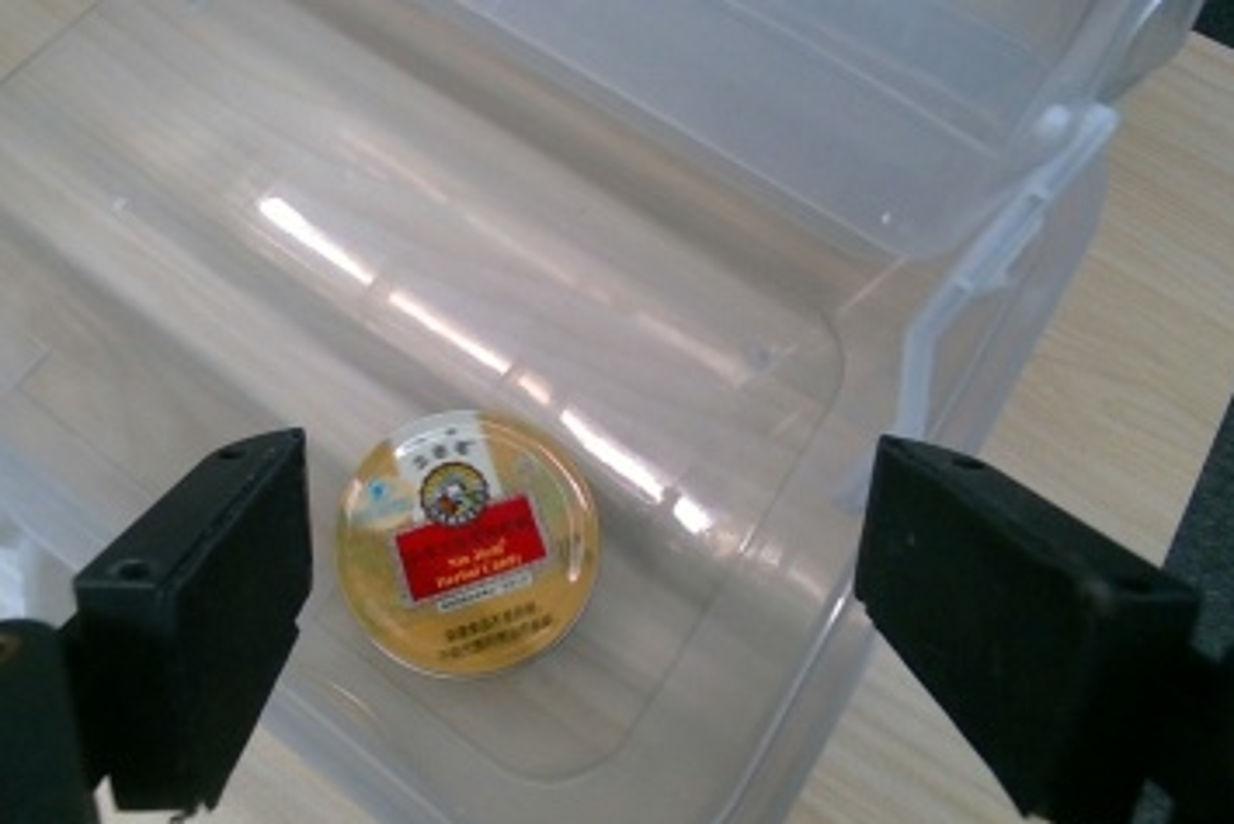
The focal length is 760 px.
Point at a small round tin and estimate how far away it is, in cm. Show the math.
Pixel: (464, 544)
Edges: (469, 412), (469, 676)
Span in pixels = 676 - 412 = 264 px
True span ~ 6.9 cm
Depth = focal length * true span / span in pixels = 760 * 6.9 / 264 = 19.9 cm
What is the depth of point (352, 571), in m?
0.20
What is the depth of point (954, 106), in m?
0.28
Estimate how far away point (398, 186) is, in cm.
26.5
